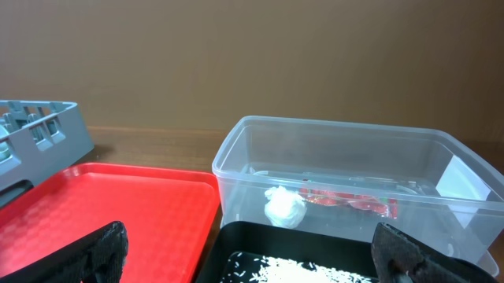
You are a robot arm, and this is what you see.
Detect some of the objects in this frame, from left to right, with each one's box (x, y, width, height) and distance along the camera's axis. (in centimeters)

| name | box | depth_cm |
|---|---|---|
| red tray | [0, 164, 220, 119] | 36.1 |
| gray plastic basket | [0, 100, 94, 97] | 42.8 |
| black tray | [196, 222, 181, 61] | 27.5 |
| clear plastic container | [213, 116, 291, 147] | 43.9 |
| white crumpled plastic bag | [265, 186, 41, 43] | 28.5 |
| red plastic package | [299, 188, 98, 31] | 25.3 |
| white paper | [436, 156, 55, 72] | 32.7 |

